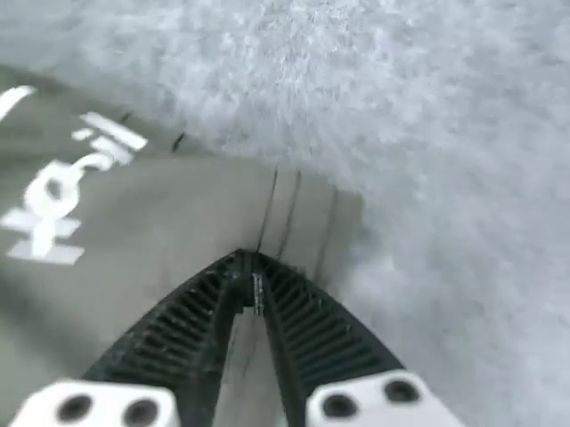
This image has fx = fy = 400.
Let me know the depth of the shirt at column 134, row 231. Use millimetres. 139 millimetres
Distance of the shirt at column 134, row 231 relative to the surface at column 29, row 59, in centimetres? 6.5 centimetres
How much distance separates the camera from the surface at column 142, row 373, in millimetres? 83 millimetres
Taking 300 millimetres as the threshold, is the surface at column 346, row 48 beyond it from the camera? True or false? False
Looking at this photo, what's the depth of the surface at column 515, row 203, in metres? 0.159 metres
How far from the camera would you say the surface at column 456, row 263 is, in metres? 0.164 metres
